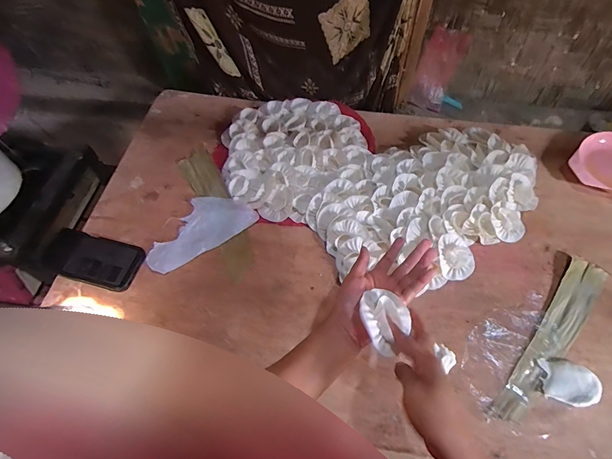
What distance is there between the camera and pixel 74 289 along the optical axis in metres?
0.603

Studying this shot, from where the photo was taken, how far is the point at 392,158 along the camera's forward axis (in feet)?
2.338

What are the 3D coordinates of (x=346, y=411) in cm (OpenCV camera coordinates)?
(5.9, 26.0, 51.0)

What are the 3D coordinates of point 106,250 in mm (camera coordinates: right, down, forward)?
(-338, 35, 614)

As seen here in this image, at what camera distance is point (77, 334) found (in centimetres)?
55.6

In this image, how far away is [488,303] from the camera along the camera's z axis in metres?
0.570

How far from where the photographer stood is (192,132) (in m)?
0.776

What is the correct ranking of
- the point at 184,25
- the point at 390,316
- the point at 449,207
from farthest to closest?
the point at 184,25
the point at 449,207
the point at 390,316

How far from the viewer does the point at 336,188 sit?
668 millimetres

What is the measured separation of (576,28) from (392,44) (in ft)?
1.388

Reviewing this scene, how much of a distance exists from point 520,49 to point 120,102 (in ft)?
3.405

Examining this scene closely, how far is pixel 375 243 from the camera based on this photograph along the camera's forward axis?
0.610 meters

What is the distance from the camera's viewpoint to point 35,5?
88.6cm

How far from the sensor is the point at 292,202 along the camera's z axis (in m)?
0.668

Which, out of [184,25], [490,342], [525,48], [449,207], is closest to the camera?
[490,342]

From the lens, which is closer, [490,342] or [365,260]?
[365,260]

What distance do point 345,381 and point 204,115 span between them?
637mm

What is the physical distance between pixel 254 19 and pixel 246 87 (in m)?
0.149

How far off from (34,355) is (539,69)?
115.5 cm

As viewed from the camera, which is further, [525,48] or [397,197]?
[525,48]

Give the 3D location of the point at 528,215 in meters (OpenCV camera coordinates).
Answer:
(0.412, -0.026, 0.650)

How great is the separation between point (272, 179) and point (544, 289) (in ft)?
1.659

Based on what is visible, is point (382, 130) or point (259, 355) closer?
point (259, 355)
